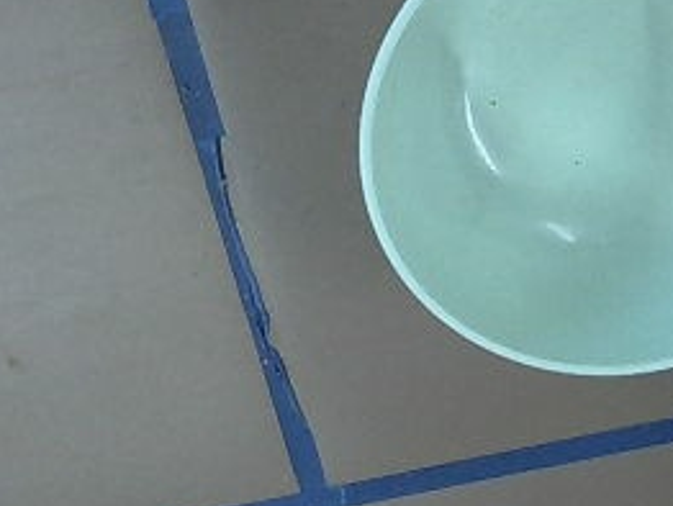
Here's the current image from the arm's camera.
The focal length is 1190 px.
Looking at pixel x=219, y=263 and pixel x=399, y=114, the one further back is pixel x=219, y=263.
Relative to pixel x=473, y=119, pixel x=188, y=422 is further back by 55 millimetres.
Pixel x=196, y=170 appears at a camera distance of 364 millimetres.
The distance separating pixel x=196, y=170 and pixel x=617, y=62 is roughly 130 millimetres.
